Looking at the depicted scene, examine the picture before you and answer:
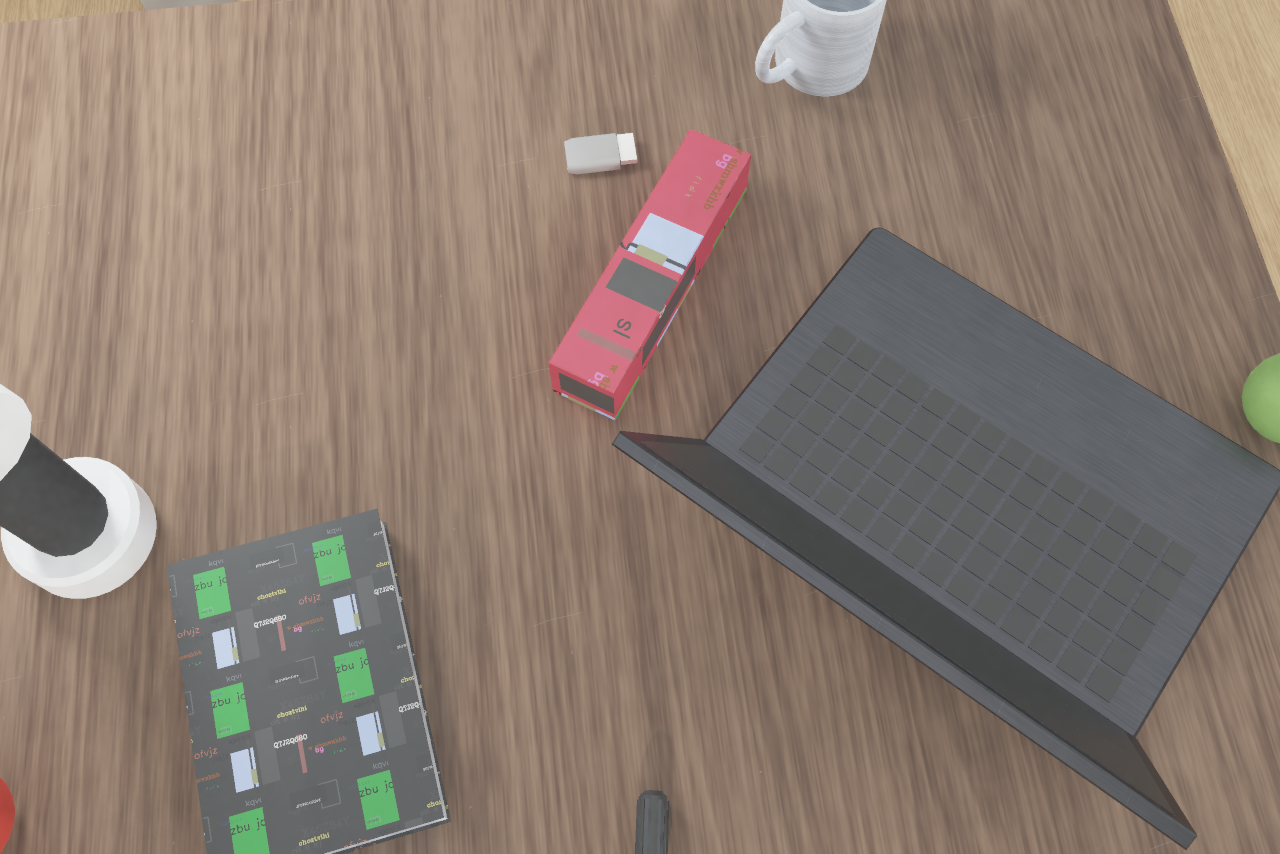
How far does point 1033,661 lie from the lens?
2.298 feet

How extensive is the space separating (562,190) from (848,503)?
30.2 cm

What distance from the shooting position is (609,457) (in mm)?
764

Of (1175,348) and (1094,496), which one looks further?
(1175,348)

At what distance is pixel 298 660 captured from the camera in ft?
2.250

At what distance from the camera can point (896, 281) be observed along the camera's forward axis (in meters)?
0.801

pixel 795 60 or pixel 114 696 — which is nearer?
pixel 114 696

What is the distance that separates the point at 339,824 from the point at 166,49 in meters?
0.588

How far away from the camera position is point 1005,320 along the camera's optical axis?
31.07 inches

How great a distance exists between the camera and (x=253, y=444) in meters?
0.768

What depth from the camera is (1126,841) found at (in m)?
0.672

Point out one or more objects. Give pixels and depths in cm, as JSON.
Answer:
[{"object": "mug", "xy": [821, 45], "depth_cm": 82.8}, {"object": "book", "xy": [304, 693], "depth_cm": 67.8}]

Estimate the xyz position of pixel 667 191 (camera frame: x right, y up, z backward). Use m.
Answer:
(0.018, 0.156, -0.791)

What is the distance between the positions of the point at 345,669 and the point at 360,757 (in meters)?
0.051

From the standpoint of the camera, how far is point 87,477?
72.1 centimetres

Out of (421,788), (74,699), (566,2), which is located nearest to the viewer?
(421,788)

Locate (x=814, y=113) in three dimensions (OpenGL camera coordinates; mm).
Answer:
(128, 229, -870)

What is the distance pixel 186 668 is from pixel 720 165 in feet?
1.507
